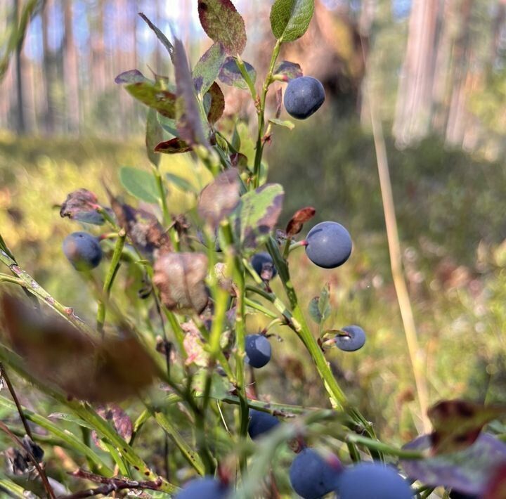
What's the distance between the red-tinged leaf at (187, 101) and the blueberry at (328, 244)?
1) 49 millimetres
2) 17 millimetres
3) 29 millimetres
1) 49 millimetres
Depth comparison between the blueberry stem at (109, 280) and the red-tinged leaf at (187, 101): which is farther?
1) the red-tinged leaf
2) the blueberry stem
2) the blueberry stem
